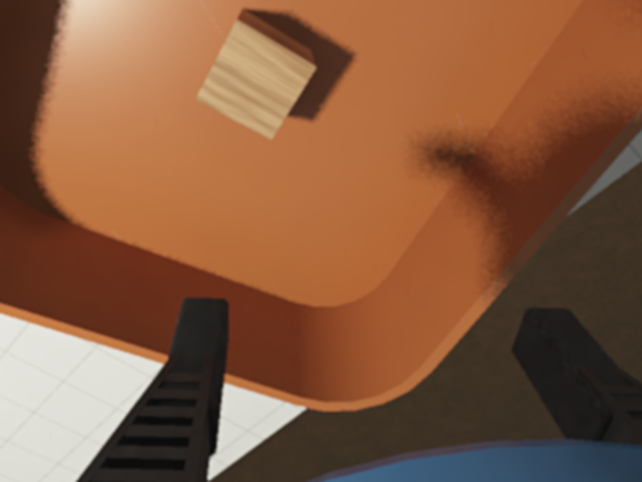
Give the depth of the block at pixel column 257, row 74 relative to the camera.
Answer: 0.177 m
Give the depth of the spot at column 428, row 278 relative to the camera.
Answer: 0.247 m
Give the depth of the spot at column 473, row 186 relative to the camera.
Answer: 0.237 m
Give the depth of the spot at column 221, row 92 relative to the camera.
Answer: 0.180 m
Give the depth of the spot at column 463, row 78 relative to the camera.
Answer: 0.223 m
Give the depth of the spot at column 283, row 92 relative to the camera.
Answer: 0.182 m
